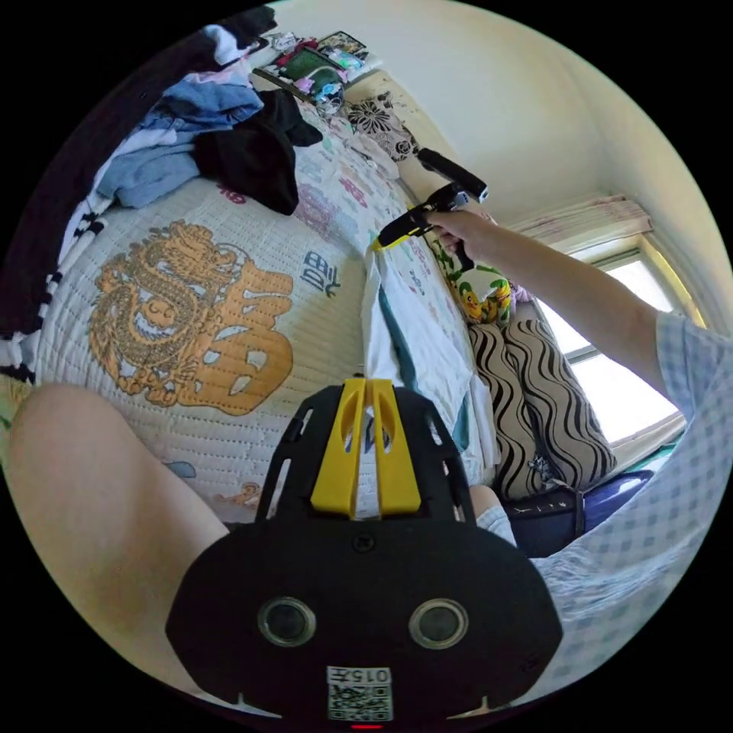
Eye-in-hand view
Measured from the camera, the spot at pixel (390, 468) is 7 cm away.
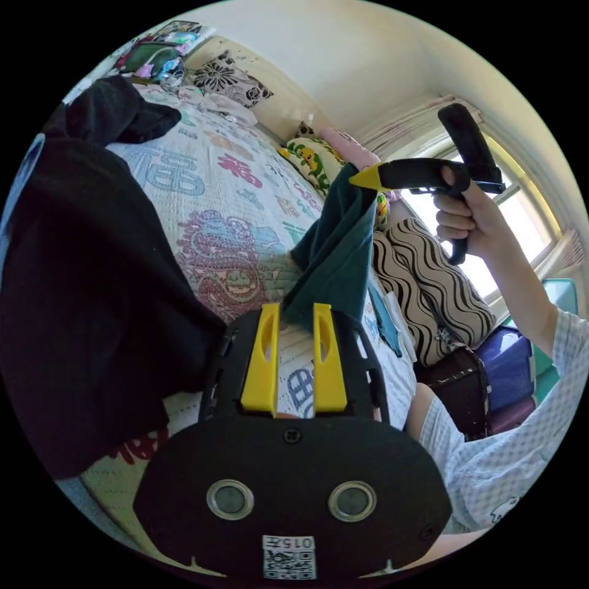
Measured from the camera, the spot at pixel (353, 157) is 100 cm away.
